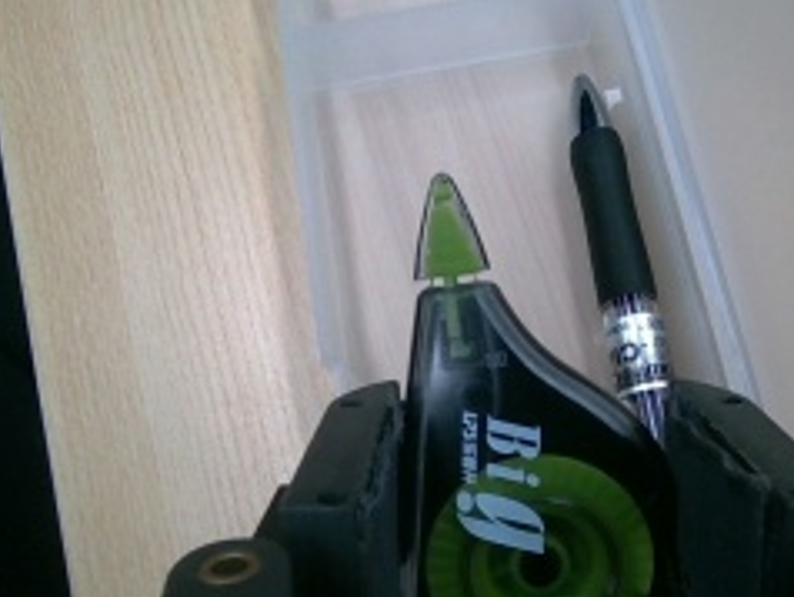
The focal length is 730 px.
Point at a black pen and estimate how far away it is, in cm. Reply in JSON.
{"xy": [632, 325], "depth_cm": 14.3}
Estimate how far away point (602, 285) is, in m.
0.15
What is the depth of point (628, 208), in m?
0.15
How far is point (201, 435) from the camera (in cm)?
15.0
